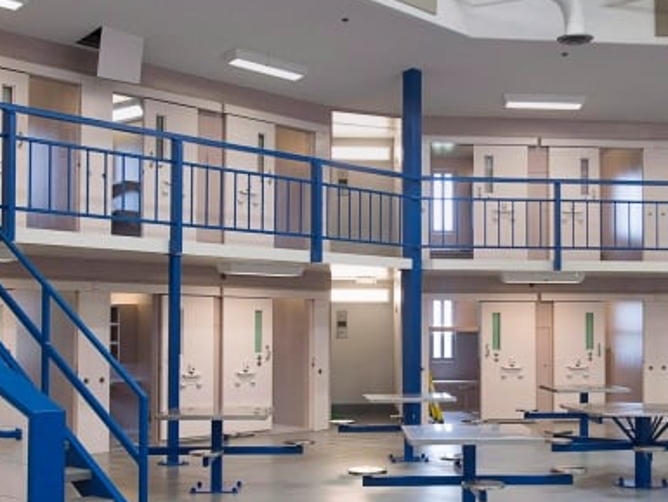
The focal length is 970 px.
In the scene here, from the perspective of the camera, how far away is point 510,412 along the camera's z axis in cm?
1631

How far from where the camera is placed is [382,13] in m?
12.1

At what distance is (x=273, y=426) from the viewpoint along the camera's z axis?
15.8 metres

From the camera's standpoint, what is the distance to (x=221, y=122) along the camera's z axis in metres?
15.0

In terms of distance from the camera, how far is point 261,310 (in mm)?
15136

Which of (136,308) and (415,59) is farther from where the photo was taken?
(136,308)

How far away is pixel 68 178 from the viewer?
12.6 m

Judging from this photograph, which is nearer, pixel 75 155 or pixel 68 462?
pixel 68 462

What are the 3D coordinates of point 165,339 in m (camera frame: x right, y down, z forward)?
(-2.48, 1.31, 14.44)

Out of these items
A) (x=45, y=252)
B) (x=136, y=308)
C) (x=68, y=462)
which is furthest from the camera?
(x=136, y=308)

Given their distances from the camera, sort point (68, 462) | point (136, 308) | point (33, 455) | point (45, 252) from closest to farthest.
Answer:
point (33, 455) < point (68, 462) < point (45, 252) < point (136, 308)

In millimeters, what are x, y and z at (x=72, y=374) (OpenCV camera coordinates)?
(-1901, 899, 7145)

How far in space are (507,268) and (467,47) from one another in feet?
10.6

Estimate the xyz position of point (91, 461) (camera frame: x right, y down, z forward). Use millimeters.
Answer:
(-1783, 1547, 7199)

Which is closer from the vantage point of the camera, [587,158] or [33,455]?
[33,455]

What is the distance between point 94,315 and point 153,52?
366 centimetres

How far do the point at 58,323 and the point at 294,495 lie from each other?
6.13 meters

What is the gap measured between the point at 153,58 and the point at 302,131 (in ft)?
11.0

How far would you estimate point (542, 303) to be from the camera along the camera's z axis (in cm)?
1710

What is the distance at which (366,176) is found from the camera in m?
20.0

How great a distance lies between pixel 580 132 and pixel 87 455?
40.1 ft

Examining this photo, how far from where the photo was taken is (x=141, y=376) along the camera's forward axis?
16.2 meters

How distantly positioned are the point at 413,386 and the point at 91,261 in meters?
4.79
